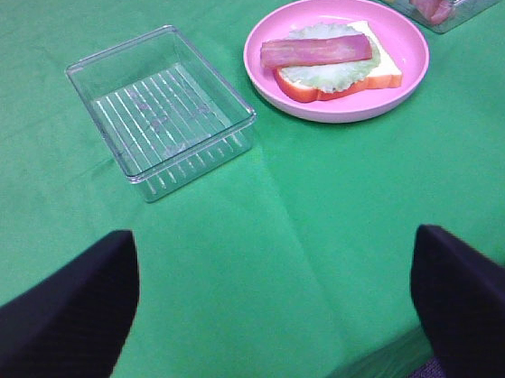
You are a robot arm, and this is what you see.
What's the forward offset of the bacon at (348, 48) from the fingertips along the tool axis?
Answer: 40.7cm
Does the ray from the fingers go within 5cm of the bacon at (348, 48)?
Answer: No
